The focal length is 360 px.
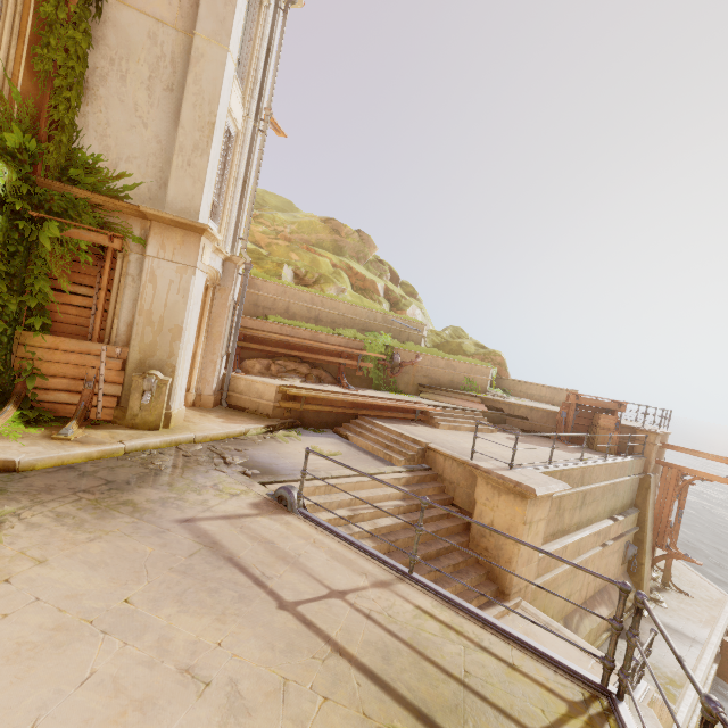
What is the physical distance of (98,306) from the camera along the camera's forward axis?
293 inches

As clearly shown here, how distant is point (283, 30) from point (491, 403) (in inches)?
595

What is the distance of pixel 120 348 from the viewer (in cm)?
760

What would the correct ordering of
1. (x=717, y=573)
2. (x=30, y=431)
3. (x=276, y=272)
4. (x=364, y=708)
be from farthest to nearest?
(x=717, y=573) → (x=276, y=272) → (x=30, y=431) → (x=364, y=708)

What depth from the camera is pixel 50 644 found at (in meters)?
2.77

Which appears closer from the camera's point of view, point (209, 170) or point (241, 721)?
point (241, 721)

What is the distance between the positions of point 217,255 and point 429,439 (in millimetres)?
7855

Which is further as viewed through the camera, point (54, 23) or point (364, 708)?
point (54, 23)

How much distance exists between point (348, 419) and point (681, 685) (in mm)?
12700

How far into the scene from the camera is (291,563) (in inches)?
171

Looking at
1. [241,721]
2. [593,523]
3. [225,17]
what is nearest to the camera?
[241,721]

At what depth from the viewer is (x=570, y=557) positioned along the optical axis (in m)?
10.5

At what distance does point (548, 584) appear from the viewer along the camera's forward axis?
978 centimetres

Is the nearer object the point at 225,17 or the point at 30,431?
the point at 30,431

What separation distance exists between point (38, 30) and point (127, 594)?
959cm

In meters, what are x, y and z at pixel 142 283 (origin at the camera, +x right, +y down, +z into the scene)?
(-4.63, -1.68, 7.62)

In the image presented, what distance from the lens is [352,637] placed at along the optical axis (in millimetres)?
3396

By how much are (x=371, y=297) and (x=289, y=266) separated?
289 inches

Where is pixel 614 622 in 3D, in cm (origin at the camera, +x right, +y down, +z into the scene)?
(227, 234, 330)

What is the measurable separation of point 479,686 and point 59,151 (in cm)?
1039

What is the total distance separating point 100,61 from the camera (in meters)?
7.20

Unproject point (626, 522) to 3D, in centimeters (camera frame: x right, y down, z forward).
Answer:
(990, 599, 1375)

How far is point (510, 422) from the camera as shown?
16047mm
